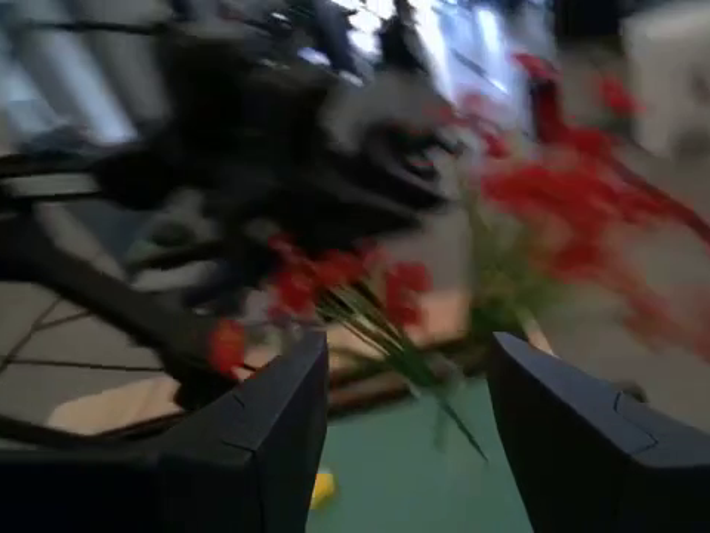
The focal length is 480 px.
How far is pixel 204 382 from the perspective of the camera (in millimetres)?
523

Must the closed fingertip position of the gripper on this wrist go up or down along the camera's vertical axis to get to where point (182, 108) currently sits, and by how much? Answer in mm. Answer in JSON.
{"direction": "up", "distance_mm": 129}

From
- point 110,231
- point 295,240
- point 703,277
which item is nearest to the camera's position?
point 295,240

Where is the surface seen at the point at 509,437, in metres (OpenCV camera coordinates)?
(0.030, 0.033, 0.091)

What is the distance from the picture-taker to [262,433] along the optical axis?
0.062 meters

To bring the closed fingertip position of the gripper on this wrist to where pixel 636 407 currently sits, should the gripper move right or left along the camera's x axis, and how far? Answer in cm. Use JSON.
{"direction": "right", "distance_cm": 2.7}

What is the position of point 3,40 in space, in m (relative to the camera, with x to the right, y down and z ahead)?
(-3.455, -2.220, 4.780)

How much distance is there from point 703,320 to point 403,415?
1480mm

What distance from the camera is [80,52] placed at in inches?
176.97

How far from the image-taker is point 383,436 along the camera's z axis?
21.08 inches

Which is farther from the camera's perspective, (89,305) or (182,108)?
(89,305)

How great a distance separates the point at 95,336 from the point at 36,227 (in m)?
2.513

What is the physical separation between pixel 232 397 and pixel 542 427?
0.164 ft

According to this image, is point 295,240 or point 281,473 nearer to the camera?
point 281,473

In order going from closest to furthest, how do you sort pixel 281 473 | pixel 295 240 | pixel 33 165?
pixel 281 473 → pixel 295 240 → pixel 33 165

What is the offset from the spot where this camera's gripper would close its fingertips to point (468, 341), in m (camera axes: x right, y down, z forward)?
(0.130, 0.075, 0.493)

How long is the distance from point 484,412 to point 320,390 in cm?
46.8

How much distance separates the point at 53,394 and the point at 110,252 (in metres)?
1.344

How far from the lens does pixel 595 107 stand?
123.94 inches

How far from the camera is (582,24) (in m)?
3.997

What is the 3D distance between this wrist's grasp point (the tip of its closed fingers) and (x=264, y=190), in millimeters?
210

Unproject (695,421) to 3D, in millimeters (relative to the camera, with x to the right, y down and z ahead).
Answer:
(944, 428, 1291)

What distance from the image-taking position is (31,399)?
2.392m

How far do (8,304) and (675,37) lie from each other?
4360mm

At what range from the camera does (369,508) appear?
1.553 feet

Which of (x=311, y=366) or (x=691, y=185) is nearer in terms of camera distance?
(x=311, y=366)

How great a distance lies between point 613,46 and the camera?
4.005 metres
